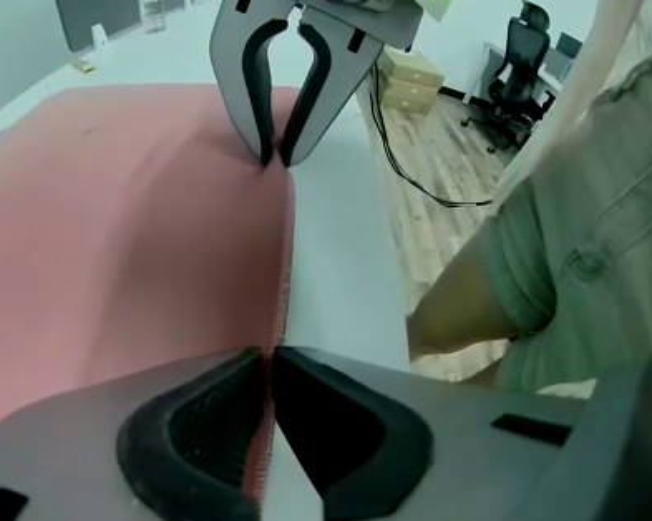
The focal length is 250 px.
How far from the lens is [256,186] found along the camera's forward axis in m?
0.16

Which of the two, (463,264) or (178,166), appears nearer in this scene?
(178,166)

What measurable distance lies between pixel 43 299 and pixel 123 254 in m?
0.07

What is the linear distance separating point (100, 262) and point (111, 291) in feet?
0.07

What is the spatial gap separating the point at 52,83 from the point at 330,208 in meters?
0.53

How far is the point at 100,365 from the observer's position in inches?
3.94

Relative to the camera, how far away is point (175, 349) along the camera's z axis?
11.5 centimetres

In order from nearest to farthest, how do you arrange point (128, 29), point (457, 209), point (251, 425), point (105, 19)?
point (251, 425), point (105, 19), point (128, 29), point (457, 209)

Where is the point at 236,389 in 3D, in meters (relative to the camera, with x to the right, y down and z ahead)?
(-0.030, 0.047, 0.082)

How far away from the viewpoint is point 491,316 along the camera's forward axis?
317mm

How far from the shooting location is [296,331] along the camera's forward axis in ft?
0.45

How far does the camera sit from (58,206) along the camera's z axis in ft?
0.38

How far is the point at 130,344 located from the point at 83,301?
4.2cm

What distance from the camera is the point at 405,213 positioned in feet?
4.64

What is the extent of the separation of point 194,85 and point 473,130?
286.7 centimetres

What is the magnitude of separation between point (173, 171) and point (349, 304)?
0.15 meters

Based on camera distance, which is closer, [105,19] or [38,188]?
[38,188]

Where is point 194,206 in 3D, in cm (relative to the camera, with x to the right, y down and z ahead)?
(-8.3, -3.4, 14.3)

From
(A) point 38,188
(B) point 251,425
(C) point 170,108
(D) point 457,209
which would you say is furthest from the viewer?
(D) point 457,209

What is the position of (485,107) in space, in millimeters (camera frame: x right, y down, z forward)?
(2161, -1865, 2746)

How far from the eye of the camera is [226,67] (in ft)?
0.35

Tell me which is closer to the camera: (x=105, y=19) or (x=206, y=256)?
(x=206, y=256)

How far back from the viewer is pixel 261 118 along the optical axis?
5.37 inches
